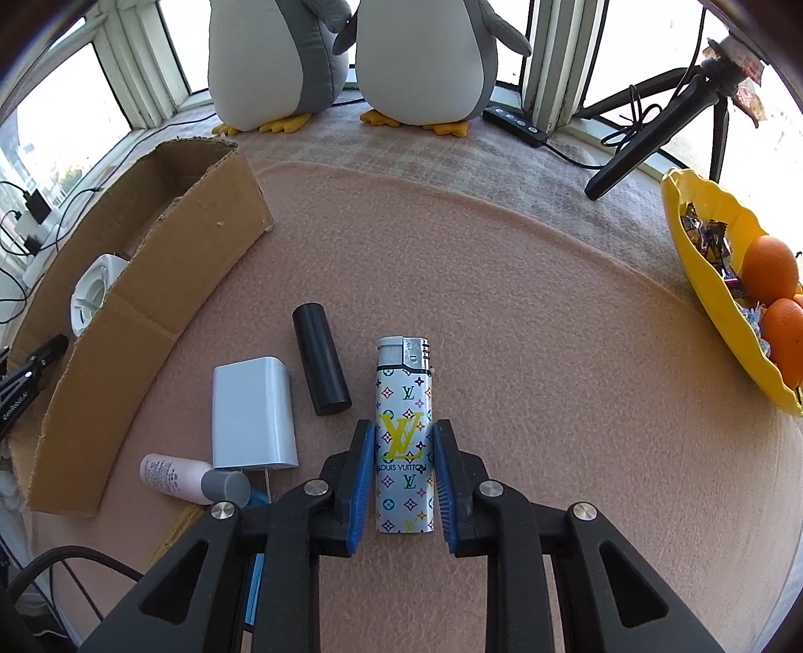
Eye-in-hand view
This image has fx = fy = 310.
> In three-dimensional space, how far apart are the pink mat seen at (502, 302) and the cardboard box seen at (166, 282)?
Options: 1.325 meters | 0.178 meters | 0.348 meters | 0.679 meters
0.178 meters
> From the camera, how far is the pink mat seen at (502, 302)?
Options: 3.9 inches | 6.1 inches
6.1 inches
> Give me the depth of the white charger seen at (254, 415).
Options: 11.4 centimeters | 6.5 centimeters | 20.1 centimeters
11.4 centimeters
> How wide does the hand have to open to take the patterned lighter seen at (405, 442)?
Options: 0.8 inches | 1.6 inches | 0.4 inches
0.8 inches
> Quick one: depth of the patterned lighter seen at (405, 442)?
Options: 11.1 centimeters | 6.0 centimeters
11.1 centimeters
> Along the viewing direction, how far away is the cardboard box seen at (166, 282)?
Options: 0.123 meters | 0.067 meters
0.123 meters
